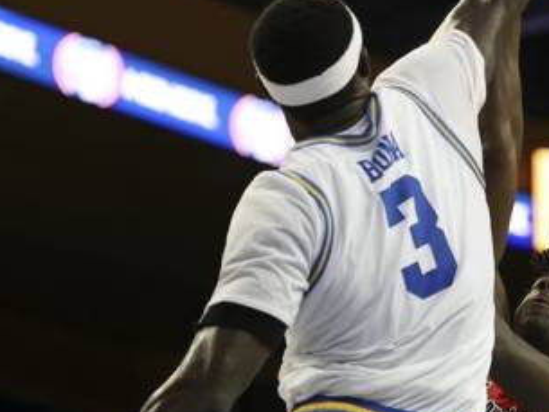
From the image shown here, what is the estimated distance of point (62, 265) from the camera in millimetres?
17836

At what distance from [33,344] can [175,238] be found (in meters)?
2.94

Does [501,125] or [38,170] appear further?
[38,170]

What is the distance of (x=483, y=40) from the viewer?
188 inches

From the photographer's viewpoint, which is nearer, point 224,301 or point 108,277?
point 224,301

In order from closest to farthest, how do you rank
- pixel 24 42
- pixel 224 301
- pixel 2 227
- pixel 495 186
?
pixel 224 301, pixel 495 186, pixel 24 42, pixel 2 227

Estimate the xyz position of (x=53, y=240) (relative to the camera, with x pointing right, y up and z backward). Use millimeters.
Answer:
(-1789, -277, -17146)

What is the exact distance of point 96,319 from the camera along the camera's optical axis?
19.1m

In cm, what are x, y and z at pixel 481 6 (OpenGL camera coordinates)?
(48, 46, -484)

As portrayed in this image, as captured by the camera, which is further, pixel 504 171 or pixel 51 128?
pixel 51 128

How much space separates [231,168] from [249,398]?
4.83 m

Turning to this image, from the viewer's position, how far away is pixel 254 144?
15052mm

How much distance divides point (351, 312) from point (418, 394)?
0.21 metres

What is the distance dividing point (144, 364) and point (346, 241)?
621 inches

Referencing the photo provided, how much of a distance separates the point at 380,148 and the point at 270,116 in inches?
440

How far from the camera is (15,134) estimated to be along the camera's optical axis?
15050 millimetres

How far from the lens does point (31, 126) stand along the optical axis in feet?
48.8

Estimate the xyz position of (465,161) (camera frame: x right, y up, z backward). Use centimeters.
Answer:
(39, 9, -431)

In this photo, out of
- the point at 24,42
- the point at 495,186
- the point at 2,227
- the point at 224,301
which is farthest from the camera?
the point at 2,227

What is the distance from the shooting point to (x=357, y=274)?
3.96 metres

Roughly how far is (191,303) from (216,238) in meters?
1.46

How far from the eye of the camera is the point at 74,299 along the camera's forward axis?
61.1ft

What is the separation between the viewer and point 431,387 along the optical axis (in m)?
4.02
